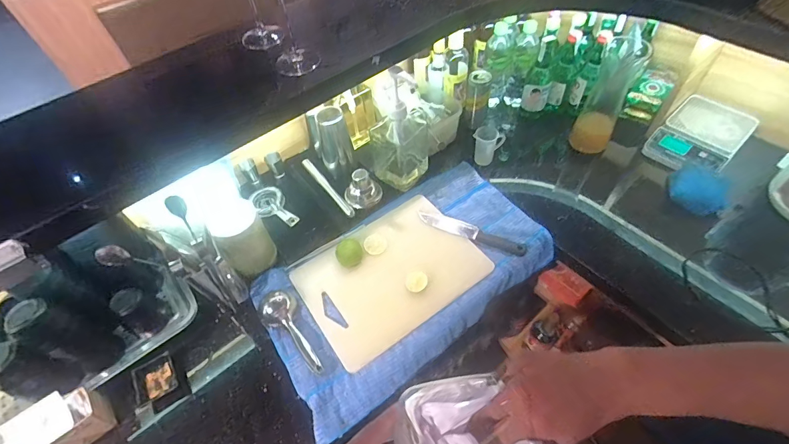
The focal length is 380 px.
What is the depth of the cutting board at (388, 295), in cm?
76.5
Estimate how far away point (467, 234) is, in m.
0.81
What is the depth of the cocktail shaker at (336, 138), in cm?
90.0
